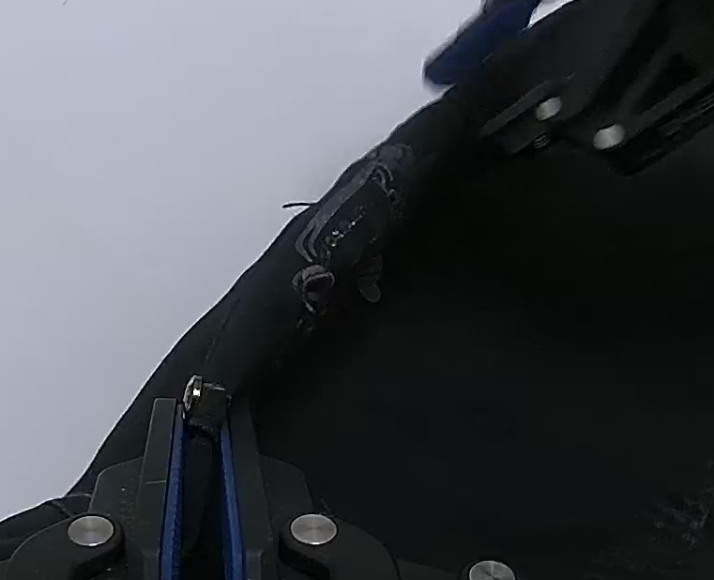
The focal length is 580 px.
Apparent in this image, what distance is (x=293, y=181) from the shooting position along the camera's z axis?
1.117 feet

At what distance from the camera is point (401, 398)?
0.183 metres

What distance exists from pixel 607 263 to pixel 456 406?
0.098 m

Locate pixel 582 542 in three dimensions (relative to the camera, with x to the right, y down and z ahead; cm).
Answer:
(8.4, 8.6, 18.2)

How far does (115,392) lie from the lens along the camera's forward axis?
251 mm

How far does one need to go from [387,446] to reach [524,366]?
0.057 m

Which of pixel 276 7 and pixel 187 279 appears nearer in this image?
pixel 187 279

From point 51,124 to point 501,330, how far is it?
32.2 cm

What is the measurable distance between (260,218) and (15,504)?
197 millimetres

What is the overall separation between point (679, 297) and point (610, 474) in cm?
9.0

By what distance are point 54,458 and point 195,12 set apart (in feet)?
1.246

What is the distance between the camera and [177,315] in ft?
0.916

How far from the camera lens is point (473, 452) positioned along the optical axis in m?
0.180

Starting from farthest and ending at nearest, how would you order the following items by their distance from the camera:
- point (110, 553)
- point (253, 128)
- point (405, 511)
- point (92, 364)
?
point (253, 128) > point (92, 364) > point (405, 511) > point (110, 553)

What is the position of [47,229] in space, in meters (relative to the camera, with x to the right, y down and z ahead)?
(-0.175, -0.035, 0.298)

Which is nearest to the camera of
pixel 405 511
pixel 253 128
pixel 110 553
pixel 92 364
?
pixel 110 553

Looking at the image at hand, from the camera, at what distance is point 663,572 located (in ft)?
0.604

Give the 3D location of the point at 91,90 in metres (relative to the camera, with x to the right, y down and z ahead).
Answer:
(-0.186, -0.146, 0.373)

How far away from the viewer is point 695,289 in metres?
0.237

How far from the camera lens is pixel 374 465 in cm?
17.5

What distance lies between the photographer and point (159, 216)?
31.5 centimetres

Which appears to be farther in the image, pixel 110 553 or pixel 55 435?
pixel 55 435
